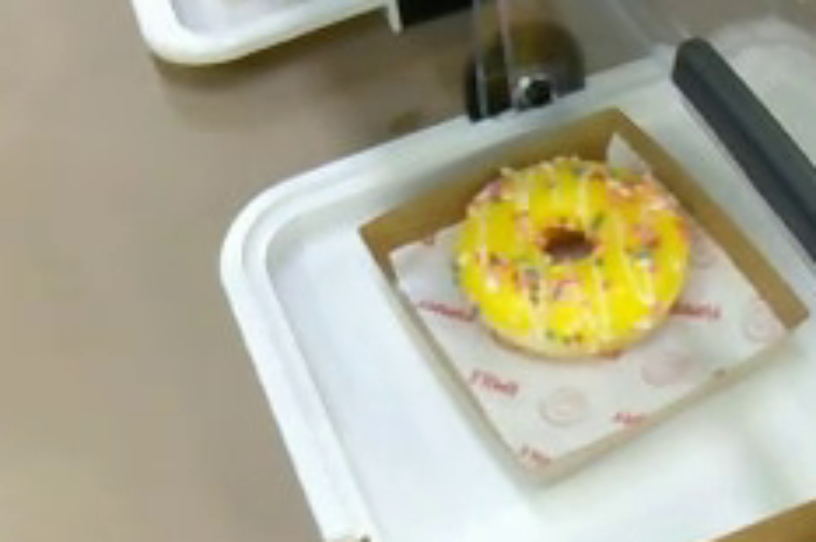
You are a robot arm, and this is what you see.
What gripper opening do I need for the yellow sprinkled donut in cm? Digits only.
9.3
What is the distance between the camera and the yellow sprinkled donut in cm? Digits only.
50.8
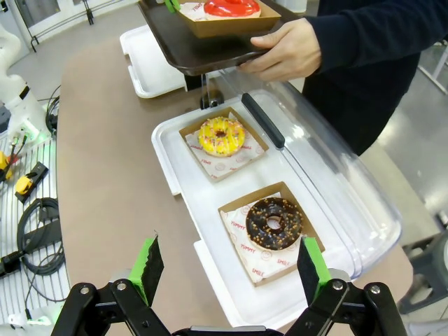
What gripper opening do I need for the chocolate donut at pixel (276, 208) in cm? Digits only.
9.4
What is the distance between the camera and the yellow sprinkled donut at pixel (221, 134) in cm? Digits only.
50.7
